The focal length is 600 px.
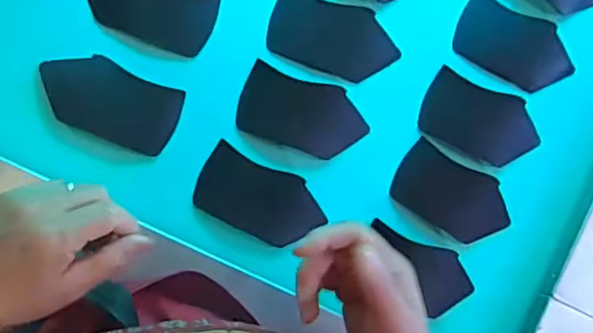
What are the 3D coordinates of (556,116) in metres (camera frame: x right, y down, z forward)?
(0.284, -0.054, 0.685)

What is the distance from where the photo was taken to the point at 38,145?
53.9 centimetres

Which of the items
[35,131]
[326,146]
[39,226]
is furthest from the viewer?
[326,146]

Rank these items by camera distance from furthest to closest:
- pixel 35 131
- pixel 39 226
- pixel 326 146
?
1. pixel 326 146
2. pixel 35 131
3. pixel 39 226

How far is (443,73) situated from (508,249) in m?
0.20

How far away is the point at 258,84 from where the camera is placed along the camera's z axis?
591mm

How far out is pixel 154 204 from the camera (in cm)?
56.7

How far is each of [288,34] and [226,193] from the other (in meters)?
0.17

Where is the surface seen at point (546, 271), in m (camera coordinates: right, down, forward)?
(0.257, 0.109, 0.633)

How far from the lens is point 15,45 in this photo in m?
0.55

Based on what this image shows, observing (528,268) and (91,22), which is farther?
(528,268)

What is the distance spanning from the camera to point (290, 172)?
23.41 inches

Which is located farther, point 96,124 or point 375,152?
point 375,152

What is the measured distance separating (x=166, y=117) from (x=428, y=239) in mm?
288

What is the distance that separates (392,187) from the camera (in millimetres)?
623

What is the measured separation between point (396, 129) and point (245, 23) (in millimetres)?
184

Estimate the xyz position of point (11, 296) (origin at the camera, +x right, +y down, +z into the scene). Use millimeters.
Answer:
(-174, 79, 357)

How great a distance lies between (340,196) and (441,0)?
22.7 centimetres

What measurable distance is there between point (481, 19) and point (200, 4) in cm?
28.8

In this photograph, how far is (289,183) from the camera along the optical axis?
1.932 ft

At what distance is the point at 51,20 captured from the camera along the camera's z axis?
1.841 feet

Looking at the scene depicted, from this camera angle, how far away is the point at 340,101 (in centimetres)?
59.8
